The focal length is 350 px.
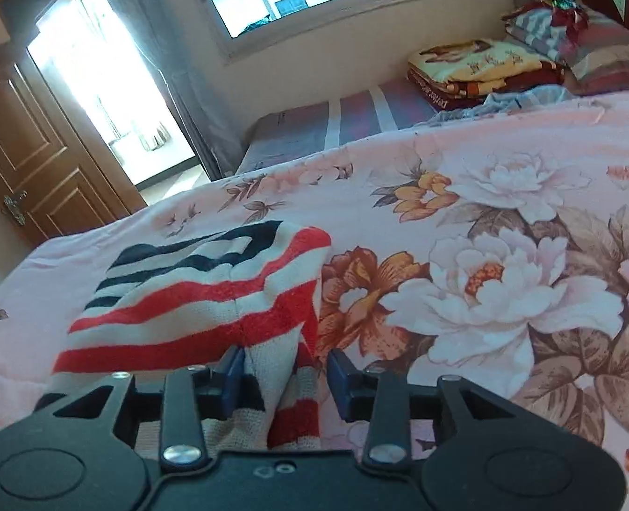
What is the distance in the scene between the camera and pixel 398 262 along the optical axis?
0.232 meters

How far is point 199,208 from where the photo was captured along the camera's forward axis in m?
0.404

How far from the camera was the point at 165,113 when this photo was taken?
300.2 centimetres

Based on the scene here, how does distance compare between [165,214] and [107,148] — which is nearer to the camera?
[165,214]

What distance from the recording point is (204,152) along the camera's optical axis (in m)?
1.744

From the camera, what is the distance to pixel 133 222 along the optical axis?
472mm

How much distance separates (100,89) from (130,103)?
382mm

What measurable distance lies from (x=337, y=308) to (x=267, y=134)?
4.695 feet

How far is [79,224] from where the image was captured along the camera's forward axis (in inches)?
70.31

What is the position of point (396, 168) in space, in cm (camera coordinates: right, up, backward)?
(7.8, 8.1, -31.5)

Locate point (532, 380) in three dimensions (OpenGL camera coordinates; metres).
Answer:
(0.109, -0.059, -0.139)

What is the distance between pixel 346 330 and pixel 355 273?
0.047 metres

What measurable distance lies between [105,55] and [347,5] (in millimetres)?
2543

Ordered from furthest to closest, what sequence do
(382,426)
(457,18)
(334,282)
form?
(457,18) > (334,282) > (382,426)

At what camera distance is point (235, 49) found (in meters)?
1.543

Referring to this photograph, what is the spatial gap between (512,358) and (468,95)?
1.059 m

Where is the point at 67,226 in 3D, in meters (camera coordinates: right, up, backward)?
(-1.466, 0.196, -1.696)

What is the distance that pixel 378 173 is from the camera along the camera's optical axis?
0.322m

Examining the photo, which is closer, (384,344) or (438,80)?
(384,344)

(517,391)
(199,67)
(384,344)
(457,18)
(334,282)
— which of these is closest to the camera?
(517,391)

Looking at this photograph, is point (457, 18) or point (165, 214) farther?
point (457, 18)

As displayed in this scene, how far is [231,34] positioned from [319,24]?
0.492m

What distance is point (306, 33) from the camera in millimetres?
1442
